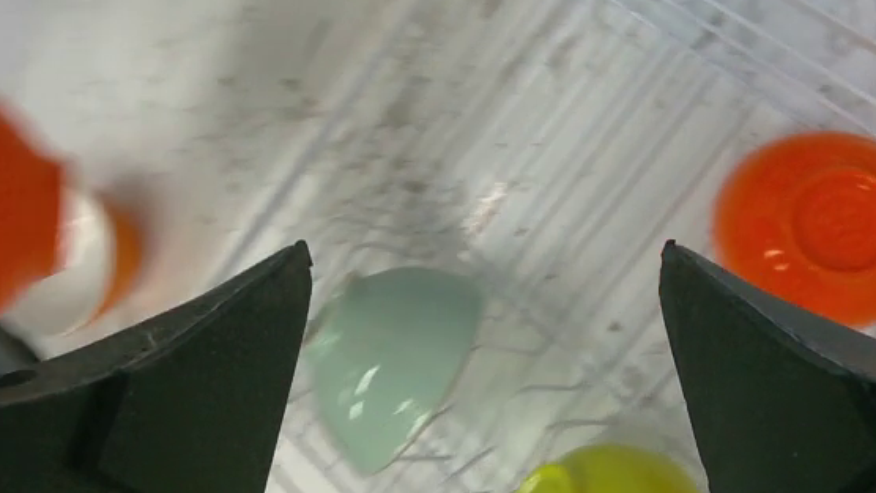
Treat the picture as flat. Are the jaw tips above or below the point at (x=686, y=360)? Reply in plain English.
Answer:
The jaw tips appear above the point at (x=686, y=360) in the picture.
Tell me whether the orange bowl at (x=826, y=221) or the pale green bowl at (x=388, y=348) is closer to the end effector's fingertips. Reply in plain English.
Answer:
It would be the pale green bowl.
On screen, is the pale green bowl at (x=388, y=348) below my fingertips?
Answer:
Yes.
